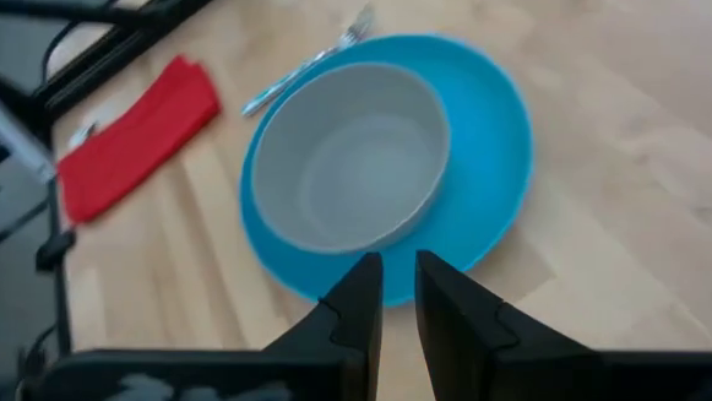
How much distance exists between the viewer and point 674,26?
0.308m

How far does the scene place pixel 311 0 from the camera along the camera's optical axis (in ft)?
1.593

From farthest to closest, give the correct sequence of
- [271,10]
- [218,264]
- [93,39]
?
1. [93,39]
2. [271,10]
3. [218,264]

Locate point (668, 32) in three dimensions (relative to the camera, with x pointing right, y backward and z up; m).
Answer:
(0.247, -0.308, 0.133)

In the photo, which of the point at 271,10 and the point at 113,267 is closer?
the point at 113,267

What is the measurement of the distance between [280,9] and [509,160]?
0.364 m

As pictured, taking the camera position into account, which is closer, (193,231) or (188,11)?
(193,231)

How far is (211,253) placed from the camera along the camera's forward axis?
38.5cm

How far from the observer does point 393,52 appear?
37.1cm

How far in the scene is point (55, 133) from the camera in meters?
0.574

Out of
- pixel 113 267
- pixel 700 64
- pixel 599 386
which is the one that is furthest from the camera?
pixel 113 267

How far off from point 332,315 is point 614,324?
0.254 metres

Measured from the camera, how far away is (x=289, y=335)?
0.063 meters

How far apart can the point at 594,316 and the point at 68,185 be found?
0.569 metres

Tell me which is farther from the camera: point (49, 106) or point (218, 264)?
point (49, 106)

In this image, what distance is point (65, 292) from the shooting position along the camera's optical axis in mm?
439

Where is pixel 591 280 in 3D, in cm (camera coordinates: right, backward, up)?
(15.8, -26.3, -5.3)

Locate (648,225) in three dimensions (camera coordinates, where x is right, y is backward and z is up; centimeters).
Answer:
(19.7, -26.3, -1.6)

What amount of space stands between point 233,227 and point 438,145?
21.2 centimetres

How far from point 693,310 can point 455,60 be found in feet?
0.805

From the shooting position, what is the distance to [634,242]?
0.262 meters

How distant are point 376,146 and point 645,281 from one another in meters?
0.221

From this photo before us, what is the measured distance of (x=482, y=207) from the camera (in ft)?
0.964
